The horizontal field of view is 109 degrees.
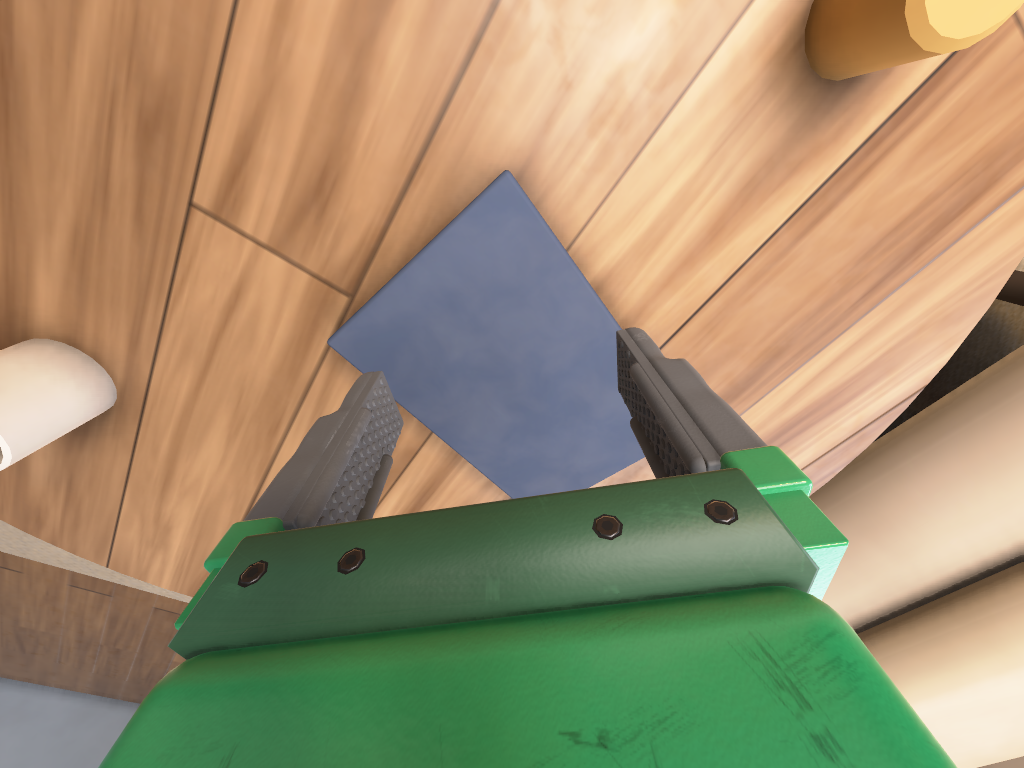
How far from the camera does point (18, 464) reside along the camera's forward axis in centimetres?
44.2

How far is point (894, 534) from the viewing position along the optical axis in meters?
0.675

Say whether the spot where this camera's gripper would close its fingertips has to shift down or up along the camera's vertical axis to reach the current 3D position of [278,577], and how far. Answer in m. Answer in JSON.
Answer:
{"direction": "down", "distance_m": 0.034}

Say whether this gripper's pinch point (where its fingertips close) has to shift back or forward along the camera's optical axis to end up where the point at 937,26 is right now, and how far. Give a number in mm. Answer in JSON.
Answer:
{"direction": "forward", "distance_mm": 39}

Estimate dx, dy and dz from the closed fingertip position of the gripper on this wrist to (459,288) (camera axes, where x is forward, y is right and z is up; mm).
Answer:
(158, -41, 80)

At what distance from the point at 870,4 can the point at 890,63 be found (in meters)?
0.038

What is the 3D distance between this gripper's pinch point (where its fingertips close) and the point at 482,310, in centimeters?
18.1

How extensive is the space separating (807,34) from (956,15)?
0.083 metres

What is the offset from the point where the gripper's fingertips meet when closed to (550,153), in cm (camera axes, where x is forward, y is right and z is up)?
(13.3, 3.4, 17.9)

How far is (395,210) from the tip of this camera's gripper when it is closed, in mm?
229

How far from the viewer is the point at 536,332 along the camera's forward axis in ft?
1.095

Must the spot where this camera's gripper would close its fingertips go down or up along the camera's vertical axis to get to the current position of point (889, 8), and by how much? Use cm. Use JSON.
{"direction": "up", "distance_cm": 20.3}

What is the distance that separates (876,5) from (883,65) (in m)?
0.039

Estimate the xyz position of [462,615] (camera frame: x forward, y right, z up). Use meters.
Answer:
(0.052, -0.007, -0.033)

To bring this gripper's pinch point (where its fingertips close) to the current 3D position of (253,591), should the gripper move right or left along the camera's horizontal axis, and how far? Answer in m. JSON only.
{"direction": "left", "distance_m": 0.039}

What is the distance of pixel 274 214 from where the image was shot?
30.5 cm

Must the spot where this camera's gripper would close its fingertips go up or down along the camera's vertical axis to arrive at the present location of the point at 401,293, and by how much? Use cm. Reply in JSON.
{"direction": "up", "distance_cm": 7.6}

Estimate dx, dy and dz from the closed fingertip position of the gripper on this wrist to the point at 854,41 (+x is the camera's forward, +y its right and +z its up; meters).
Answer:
(0.071, 0.214, 0.209)

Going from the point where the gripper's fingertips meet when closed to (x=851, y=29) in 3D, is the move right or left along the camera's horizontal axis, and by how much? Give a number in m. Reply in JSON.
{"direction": "right", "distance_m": 0.210}

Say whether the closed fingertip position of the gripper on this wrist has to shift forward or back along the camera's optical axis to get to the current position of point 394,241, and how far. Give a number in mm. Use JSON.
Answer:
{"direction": "forward", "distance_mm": 164}
